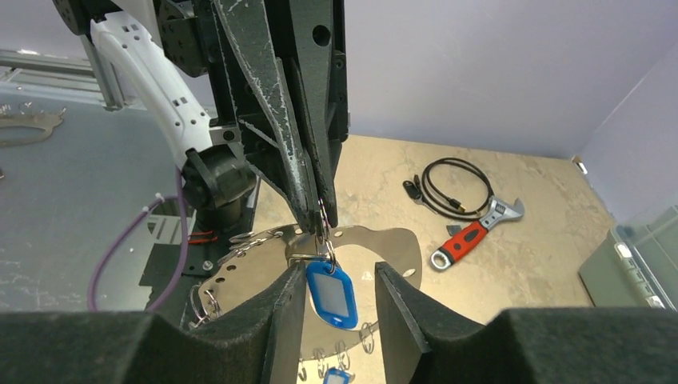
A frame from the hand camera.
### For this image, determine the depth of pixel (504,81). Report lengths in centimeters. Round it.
70 cm

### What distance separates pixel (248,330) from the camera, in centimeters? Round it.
7 cm

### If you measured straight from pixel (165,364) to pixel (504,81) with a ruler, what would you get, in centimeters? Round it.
79 cm

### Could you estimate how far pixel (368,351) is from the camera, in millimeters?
449 mm

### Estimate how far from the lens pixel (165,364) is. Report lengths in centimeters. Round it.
4 cm

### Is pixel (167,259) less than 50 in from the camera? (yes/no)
yes

